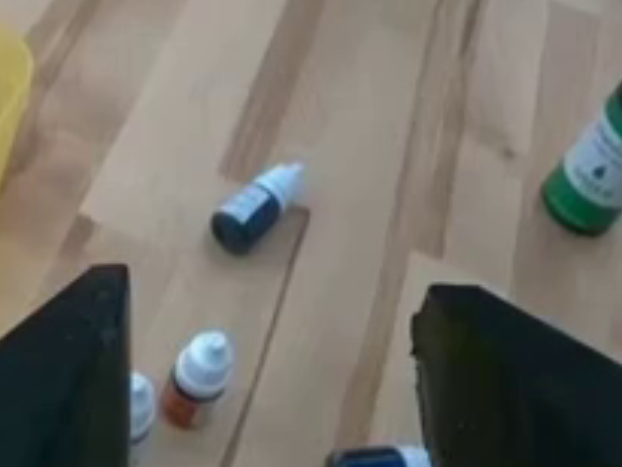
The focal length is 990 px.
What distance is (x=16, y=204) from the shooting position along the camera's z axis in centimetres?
37.5

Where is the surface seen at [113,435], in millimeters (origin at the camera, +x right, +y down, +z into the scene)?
(-18, 18, 87)

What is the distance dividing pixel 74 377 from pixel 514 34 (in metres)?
0.47

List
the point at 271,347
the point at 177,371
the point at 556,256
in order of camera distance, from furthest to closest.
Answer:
the point at 556,256 → the point at 271,347 → the point at 177,371

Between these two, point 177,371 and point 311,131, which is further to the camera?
point 311,131

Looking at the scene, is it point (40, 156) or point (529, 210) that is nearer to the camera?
point (40, 156)

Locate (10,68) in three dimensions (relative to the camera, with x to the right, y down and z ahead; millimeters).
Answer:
(-109, -59, 341)

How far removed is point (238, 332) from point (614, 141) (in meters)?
0.17

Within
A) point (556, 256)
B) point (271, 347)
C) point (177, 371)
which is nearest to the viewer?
point (177, 371)

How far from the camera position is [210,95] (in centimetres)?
43.5

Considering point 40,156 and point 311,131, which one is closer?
point 40,156

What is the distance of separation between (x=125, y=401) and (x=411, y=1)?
44.4cm

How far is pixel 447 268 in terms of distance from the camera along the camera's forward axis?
419 mm

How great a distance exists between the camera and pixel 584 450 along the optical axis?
74 millimetres

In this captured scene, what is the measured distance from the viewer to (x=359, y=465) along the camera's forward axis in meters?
0.34

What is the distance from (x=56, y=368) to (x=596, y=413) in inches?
1.62

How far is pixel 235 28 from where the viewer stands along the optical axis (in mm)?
462

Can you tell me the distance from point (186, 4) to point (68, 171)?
0.12 metres

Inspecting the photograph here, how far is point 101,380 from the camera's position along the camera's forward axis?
0.261 ft

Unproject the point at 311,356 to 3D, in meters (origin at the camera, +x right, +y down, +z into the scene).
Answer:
(-0.001, 0.045, 0.376)

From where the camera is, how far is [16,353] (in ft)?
0.26

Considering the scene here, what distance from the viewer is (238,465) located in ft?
1.13

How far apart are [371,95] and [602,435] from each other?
397 mm
